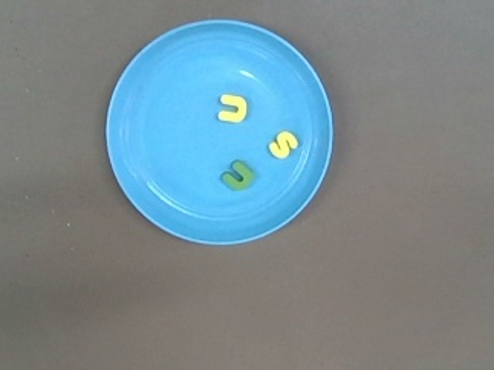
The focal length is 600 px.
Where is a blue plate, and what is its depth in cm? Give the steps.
Position in the image: (214, 170)
Endpoints: (107, 132), (331, 132)
Apparent size = 331 − 107 = 224 px
Physical size ≈ 19.7 cm
Distance from the camera = focal length × physical size / apparent size = 600 × 19.7 / 224 = 52.8 cm
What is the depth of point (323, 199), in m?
0.562
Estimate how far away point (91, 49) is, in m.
0.521
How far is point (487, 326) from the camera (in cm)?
60.1
